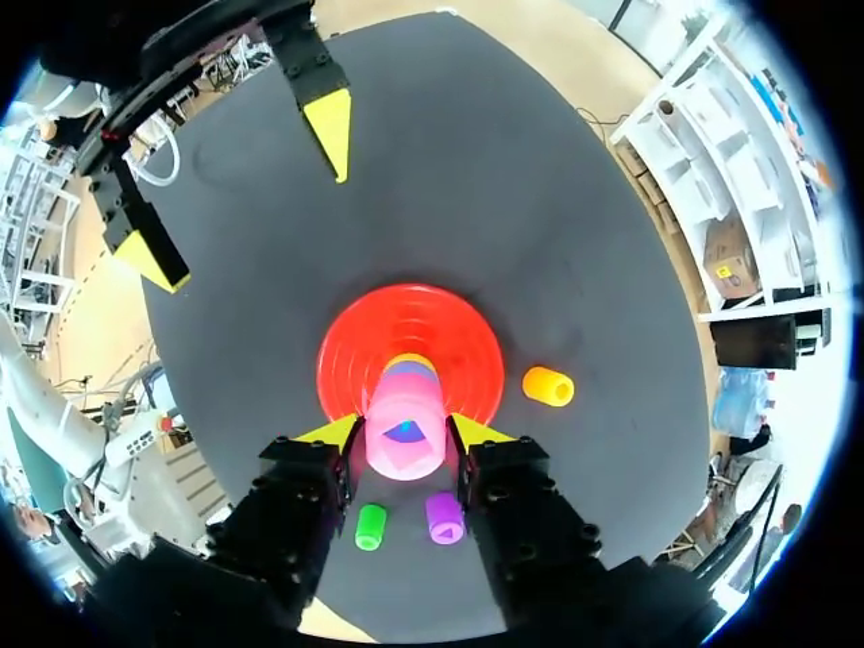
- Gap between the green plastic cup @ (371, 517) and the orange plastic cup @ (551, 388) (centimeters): 18
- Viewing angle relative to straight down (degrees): 3
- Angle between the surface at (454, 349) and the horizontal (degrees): 3
